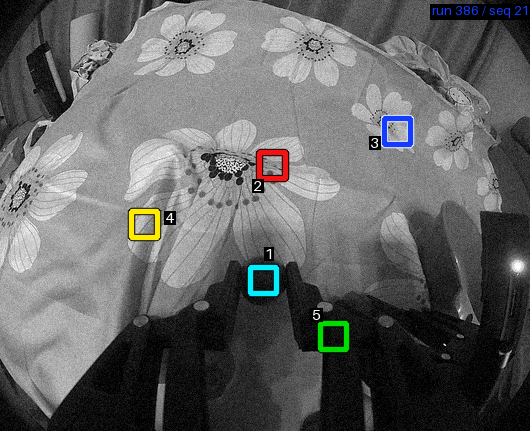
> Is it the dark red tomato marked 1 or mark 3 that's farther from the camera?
mark 3
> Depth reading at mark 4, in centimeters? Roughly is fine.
13
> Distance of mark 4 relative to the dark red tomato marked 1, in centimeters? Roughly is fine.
10
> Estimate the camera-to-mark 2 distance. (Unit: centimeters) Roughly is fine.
22
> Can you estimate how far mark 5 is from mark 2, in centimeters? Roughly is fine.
18
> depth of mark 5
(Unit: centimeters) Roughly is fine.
6
